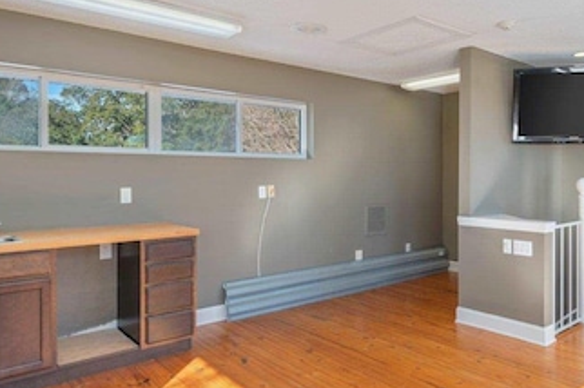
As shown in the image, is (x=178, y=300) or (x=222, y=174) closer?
(x=178, y=300)

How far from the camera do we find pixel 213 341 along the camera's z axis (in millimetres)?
4159

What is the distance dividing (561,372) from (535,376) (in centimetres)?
21

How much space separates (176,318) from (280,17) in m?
2.43

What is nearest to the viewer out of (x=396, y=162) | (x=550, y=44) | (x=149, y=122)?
(x=550, y=44)

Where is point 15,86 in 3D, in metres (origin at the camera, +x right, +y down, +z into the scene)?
(-1.96, -0.80, 3.97)

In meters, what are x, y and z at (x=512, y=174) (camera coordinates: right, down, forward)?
(2.30, -0.20, 4.51)

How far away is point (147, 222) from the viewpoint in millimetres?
4430

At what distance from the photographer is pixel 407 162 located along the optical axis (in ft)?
20.1

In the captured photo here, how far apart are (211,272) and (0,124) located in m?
2.00

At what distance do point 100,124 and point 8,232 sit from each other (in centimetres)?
104

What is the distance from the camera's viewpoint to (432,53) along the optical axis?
433 centimetres

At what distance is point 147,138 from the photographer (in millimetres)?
4461

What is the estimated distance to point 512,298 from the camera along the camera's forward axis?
3734 mm

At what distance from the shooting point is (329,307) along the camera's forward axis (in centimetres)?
496

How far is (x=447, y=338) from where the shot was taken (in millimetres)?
3805

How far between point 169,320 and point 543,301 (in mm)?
2941

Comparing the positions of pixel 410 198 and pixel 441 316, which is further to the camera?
pixel 410 198

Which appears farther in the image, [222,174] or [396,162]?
[396,162]

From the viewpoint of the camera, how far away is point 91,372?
3.67 m

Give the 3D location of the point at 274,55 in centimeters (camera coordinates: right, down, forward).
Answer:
(-12, -138, 478)

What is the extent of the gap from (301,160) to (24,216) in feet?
8.16

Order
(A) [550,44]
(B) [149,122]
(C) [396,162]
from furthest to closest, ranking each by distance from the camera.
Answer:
(C) [396,162] → (B) [149,122] → (A) [550,44]
